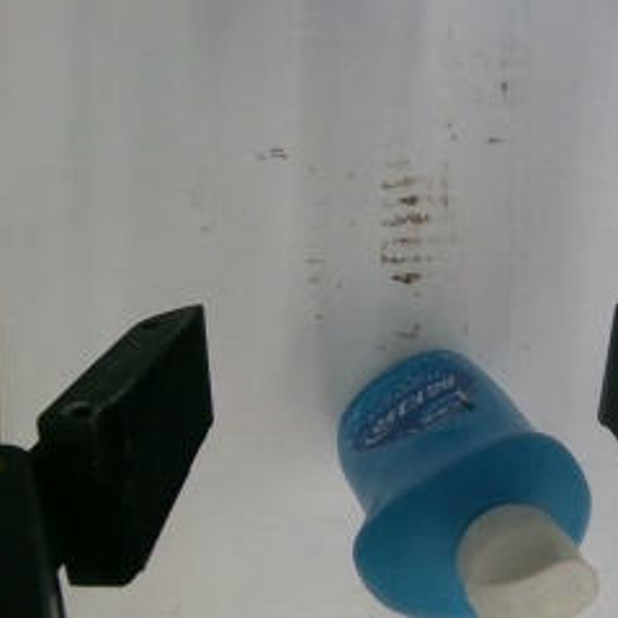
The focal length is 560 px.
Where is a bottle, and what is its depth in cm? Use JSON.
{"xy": [467, 482], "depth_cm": 17.3}
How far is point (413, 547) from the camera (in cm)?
17.8
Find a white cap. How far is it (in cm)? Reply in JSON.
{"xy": [526, 575], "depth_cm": 13.8}
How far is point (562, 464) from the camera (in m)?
0.171
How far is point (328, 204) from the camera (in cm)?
32.5
